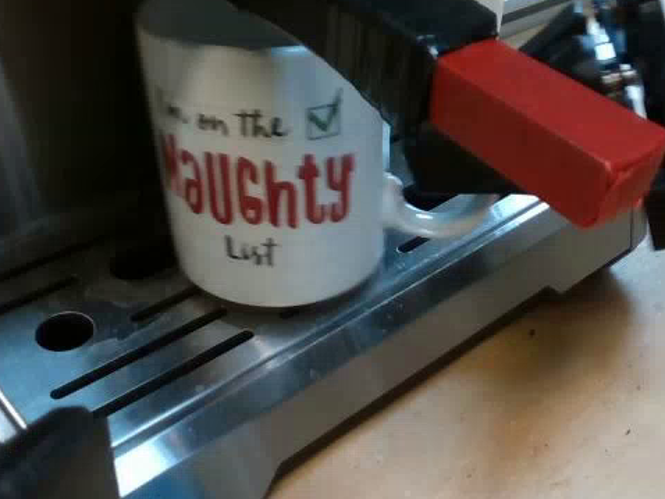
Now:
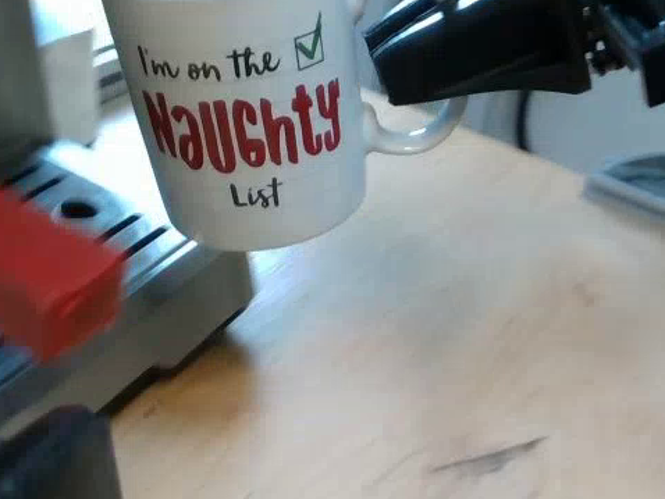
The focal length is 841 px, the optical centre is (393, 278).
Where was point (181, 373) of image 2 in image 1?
[565, 303]
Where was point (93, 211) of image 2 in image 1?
hidden
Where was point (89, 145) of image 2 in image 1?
hidden
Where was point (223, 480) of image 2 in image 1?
[599, 413]
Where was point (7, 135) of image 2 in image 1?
hidden
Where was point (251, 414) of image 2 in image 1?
[629, 357]
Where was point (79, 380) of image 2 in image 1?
[485, 287]
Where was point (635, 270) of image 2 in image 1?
out of view
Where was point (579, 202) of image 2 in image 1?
out of view
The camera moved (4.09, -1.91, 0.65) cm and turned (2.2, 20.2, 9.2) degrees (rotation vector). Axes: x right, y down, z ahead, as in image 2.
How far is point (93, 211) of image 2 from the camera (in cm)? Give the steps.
In image 1: hidden, so can't triangulate
Depth ≈ 40.4 cm
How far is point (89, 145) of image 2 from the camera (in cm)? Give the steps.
In image 1: hidden, so can't triangulate
Depth ≈ 55.6 cm
